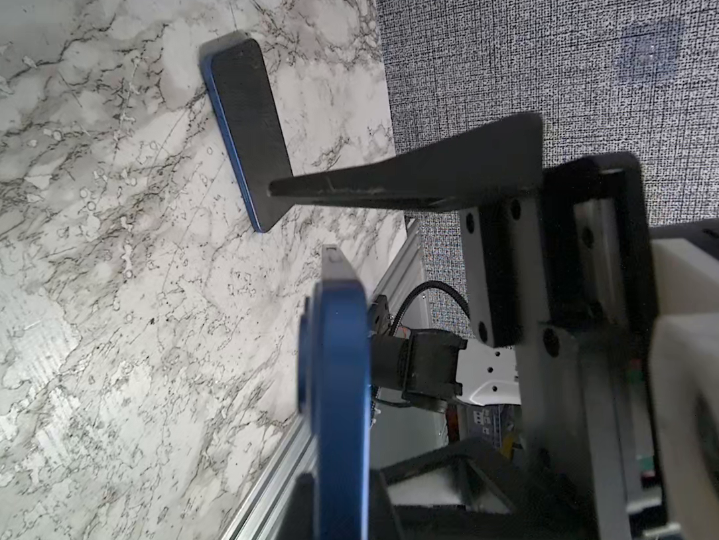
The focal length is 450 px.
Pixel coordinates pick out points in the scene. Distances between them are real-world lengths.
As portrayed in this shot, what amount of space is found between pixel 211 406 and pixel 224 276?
0.322 ft

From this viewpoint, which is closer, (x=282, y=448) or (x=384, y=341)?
(x=282, y=448)

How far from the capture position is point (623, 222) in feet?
0.43

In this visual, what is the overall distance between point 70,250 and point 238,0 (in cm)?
24.0

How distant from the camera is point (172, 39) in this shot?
0.30 metres

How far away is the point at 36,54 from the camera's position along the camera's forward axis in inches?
8.61

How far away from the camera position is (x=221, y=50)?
1.078 feet

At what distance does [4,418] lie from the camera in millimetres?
219

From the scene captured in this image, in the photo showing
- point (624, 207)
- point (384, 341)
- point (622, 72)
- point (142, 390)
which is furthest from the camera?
point (622, 72)

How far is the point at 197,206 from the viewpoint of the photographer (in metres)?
0.33

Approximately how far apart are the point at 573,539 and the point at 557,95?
25.45 inches

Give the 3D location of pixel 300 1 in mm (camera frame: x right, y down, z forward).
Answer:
(-61, -257, 439)

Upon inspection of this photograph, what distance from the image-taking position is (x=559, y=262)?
0.15 metres

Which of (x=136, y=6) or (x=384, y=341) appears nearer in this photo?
(x=136, y=6)

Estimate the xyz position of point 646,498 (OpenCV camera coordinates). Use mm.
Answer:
(79, 59, 133)

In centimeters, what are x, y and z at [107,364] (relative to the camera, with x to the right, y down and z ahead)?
(-15.8, 5.5, 27.1)

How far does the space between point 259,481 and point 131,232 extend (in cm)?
25.6

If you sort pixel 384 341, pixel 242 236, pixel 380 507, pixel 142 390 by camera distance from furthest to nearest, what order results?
pixel 384 341 > pixel 242 236 > pixel 142 390 > pixel 380 507

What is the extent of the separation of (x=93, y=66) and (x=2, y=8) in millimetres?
49

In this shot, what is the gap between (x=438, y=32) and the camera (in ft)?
2.19

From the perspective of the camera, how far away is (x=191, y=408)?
338mm

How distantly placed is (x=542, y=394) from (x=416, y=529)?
0.06 m

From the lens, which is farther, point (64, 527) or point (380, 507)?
point (64, 527)
